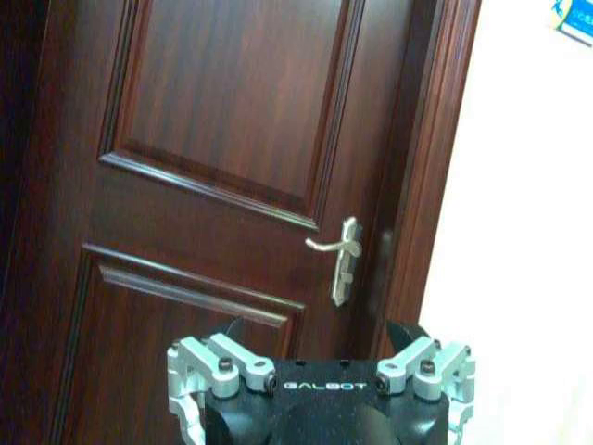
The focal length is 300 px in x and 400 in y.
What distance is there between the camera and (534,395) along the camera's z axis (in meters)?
0.65

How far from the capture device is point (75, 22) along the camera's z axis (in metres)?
0.55

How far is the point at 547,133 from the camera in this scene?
2.039 ft

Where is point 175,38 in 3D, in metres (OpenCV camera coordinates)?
(-0.245, -0.275, 0.582)

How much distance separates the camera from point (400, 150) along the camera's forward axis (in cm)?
61.0

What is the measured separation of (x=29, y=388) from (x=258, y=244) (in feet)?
1.55

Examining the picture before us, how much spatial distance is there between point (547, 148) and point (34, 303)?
3.407 ft

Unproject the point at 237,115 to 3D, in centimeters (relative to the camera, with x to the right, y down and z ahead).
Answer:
(-12.9, -16.9, 60.8)

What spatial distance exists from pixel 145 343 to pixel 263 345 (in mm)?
233

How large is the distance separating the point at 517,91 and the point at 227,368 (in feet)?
2.33

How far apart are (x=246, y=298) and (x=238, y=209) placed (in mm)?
140

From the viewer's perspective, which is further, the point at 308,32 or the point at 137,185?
the point at 308,32

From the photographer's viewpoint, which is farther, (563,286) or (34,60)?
(563,286)

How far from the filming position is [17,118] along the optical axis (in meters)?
0.51

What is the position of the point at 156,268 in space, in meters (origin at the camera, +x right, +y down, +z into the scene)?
(-0.286, 0.061, 0.590)

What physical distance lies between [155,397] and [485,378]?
682mm

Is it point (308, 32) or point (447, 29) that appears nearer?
point (447, 29)

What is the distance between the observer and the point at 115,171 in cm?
57.0

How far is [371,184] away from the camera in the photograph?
2.169 feet

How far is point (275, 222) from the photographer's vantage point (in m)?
0.63

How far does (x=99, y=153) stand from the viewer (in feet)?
1.85
